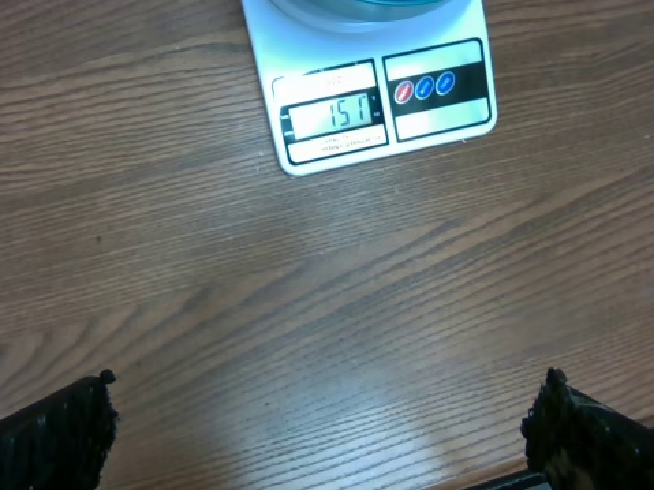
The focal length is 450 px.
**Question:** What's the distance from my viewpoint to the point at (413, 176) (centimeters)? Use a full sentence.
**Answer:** The picture puts the point at (413, 176) at a depth of 31.7 centimeters.

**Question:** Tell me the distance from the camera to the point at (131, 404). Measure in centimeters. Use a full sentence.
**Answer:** From the lens, the point at (131, 404) is about 31.3 centimeters away.

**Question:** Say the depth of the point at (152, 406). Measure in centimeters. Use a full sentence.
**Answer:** From the lens, the point at (152, 406) is about 31.5 centimeters away.

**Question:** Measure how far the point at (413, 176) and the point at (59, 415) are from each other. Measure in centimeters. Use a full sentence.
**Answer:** As the crow flies, the point at (413, 176) to the point at (59, 415) is 27.4 centimeters.

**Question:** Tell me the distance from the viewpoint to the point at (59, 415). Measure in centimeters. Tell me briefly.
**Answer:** The depth of the point at (59, 415) is 7.9 centimeters.

